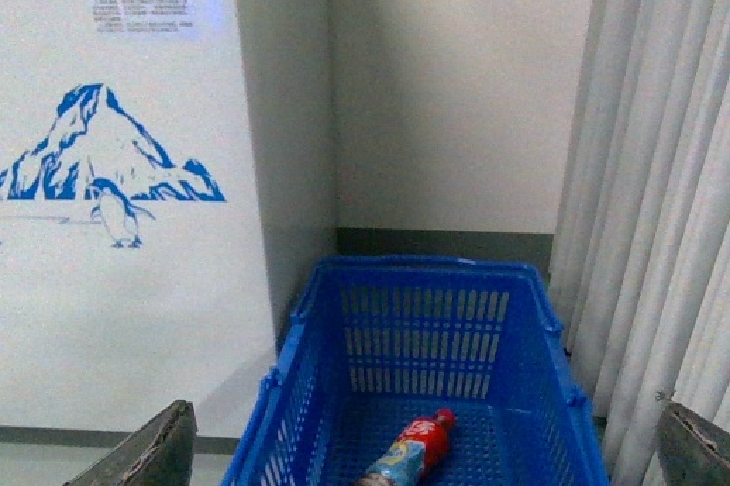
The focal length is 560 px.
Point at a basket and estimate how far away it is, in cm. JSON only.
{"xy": [398, 338], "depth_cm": 85.1}
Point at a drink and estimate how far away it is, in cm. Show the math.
Pixel: (389, 481)
Edge pixels: (389, 449), (420, 478)
Size in pixels = √((420 − 389)² + (478 − 449)²) = 42 px
Actual size ≈ 5.4 cm
Depth = focal length × actual size / size in pixels = 560 × 5.4 / 42 = 72.0 cm
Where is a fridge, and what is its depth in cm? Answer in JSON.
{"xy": [128, 190], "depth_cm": 56.6}
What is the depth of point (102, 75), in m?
0.507
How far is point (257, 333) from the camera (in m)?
0.632
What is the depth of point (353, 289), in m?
0.816
